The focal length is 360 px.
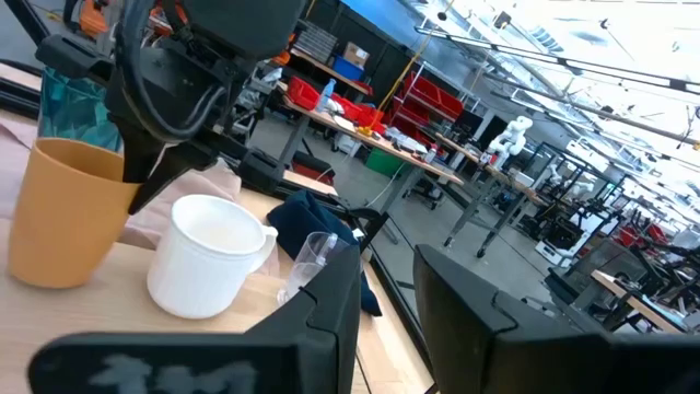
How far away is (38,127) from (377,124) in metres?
2.474

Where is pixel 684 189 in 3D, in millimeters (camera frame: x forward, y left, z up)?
(4407, -4175, 125)

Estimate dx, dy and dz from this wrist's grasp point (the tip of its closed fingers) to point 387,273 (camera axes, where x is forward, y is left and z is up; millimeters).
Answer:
(564, -59, -120)

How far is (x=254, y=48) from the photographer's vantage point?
217mm

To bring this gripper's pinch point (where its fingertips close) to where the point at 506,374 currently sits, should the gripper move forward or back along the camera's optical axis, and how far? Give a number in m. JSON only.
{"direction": "back", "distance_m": 0.055}

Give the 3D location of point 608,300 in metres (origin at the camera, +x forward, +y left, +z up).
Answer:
(2.328, -1.706, -0.666)

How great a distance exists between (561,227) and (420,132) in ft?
7.718

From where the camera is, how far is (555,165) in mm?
5014

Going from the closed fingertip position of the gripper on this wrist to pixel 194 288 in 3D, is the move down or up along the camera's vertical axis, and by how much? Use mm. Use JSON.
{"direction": "down", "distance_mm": 57}

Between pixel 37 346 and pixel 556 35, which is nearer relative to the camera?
pixel 37 346

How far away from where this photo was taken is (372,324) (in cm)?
53.2

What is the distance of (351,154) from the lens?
4.753 metres

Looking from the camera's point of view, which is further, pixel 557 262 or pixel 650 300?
pixel 557 262

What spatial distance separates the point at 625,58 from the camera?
13.557 feet

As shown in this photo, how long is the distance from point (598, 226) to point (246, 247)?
5.491 metres

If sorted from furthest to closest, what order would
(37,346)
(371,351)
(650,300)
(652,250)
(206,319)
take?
(652,250)
(650,300)
(371,351)
(206,319)
(37,346)

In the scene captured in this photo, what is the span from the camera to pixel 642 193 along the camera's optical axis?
4.648 metres

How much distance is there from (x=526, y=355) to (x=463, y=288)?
0.026 m

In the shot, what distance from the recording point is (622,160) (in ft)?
15.553

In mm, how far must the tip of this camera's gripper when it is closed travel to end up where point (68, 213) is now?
247

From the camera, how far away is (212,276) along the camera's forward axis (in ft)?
0.978

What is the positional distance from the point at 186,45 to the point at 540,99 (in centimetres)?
581.1

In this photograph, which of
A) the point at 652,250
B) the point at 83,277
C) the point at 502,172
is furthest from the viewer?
the point at 502,172

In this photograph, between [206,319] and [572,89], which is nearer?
[206,319]

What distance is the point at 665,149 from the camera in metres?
4.444

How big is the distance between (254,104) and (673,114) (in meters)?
5.078

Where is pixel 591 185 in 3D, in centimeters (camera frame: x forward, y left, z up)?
(486.5, -331.8, 19.8)
